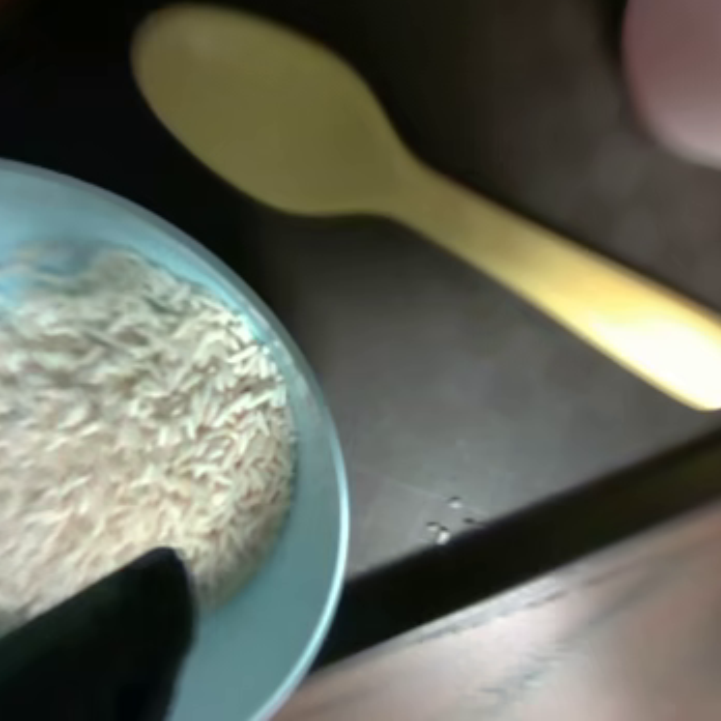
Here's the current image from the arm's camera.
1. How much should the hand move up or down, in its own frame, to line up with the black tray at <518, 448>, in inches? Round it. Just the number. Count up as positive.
-1
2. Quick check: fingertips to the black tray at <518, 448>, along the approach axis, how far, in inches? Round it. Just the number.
3
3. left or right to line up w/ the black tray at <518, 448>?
right
